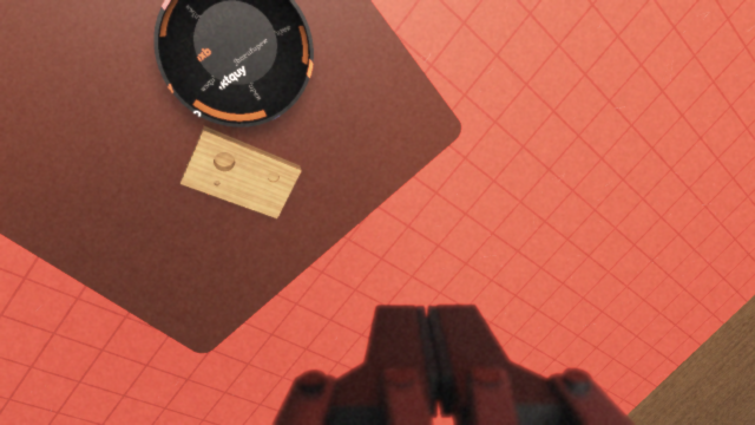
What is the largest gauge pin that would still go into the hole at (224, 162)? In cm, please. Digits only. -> 2
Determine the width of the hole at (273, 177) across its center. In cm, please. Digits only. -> 1
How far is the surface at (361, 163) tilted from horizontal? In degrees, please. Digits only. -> 0
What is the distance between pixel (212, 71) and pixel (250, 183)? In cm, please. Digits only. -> 10
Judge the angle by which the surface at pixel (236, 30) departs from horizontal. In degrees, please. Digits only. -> 0
